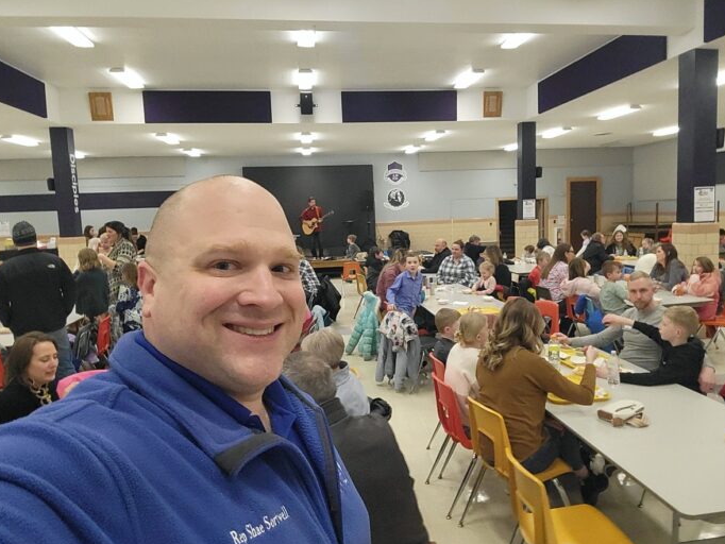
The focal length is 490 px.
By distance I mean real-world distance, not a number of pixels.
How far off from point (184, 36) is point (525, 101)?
5.99m

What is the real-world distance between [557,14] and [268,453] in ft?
17.6

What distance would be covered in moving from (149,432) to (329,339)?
2.16 m

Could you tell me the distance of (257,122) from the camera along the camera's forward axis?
8.42 m

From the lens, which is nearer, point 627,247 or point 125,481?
point 125,481

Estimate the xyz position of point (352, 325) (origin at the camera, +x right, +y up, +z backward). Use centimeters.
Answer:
(-16, -86, -784)

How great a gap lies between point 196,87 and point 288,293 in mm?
8257

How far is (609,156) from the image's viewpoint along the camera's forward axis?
15266 millimetres

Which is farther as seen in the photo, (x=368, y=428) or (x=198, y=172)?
(x=198, y=172)

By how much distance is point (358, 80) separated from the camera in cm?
792

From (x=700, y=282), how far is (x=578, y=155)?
35.0ft

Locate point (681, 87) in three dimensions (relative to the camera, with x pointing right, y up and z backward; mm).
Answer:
(3684, 2127, -5660)

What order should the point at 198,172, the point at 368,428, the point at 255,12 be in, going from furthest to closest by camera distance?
the point at 198,172 → the point at 255,12 → the point at 368,428

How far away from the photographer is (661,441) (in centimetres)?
221

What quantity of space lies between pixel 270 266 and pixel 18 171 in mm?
15754

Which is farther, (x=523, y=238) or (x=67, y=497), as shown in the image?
(x=523, y=238)

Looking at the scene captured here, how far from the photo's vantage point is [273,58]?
660 cm

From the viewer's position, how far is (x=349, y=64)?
7.00m

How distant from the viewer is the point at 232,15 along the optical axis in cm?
431

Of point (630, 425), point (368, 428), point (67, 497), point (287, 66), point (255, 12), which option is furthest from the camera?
point (287, 66)

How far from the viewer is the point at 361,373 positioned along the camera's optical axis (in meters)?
5.65

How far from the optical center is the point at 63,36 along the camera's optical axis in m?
5.39

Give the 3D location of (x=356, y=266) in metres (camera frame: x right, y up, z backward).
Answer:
(-0.12, 0.12, -9.87)
